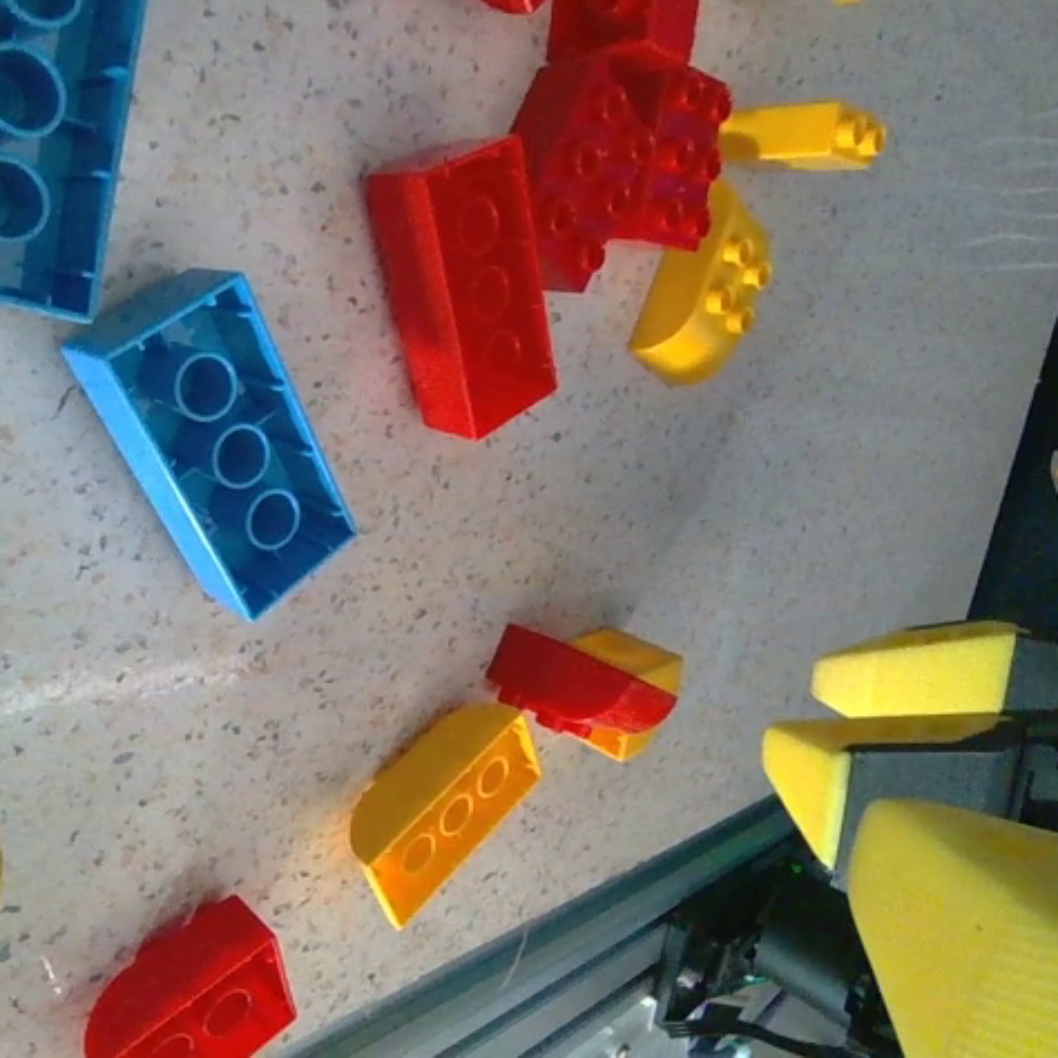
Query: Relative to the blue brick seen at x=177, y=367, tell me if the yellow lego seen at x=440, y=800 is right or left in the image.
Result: right
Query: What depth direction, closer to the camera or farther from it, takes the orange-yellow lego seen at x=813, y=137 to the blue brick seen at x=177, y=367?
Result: closer
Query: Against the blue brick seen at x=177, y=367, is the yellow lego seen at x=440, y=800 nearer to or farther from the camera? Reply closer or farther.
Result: farther
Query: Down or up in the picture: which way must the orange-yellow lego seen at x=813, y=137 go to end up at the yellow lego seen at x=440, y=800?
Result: down
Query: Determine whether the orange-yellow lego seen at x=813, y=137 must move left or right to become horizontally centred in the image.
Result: left
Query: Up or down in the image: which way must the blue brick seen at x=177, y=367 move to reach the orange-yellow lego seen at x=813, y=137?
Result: up
